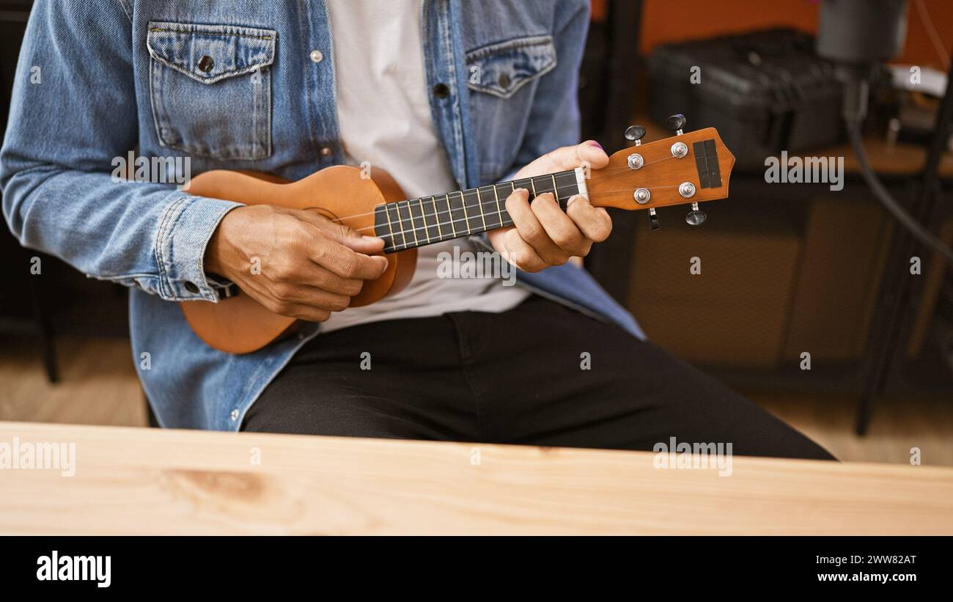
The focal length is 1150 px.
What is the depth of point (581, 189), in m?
1.00
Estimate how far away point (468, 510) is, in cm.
80.0
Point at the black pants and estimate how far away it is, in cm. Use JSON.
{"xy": [510, 387], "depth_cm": 110.3}
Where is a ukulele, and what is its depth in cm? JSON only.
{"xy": [450, 214], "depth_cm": 103.1}
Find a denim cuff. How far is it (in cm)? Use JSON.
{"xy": [188, 247], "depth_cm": 102.8}
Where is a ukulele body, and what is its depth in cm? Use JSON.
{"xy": [307, 195], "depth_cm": 107.9}
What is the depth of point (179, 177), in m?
1.11
